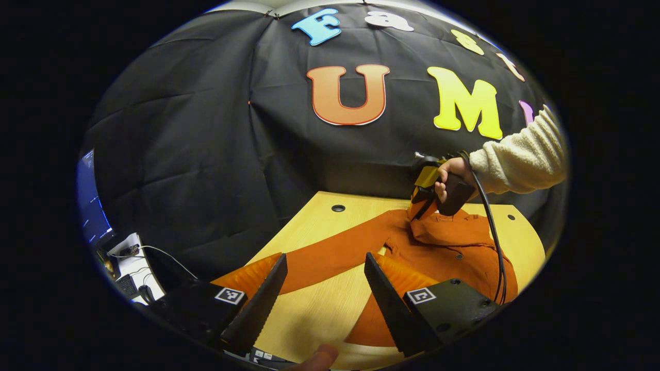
<question>is the camera less than 9 inches away from the surface at 457,243
[1] No [2] Yes</question>
<answer>[1] No</answer>
<question>Tell me if the surface at 441,87 is nearer to the camera than 30 inches.
[1] No [2] Yes</question>
<answer>[2] Yes</answer>
<question>closest to cam between the surface at 242,289 and the surface at 362,79?
[1] the surface at 362,79 [2] the surface at 242,289</question>
<answer>[2] the surface at 242,289</answer>
<question>Does the surface at 365,106 sit beyond the 35 inches mark from the camera?
[1] Yes [2] No</question>
<answer>[2] No</answer>
<question>From where this photo was taken, how far away is the surface at 382,167?
[1] 45 inches [2] 86 inches [3] 23 inches</question>
<answer>[3] 23 inches</answer>
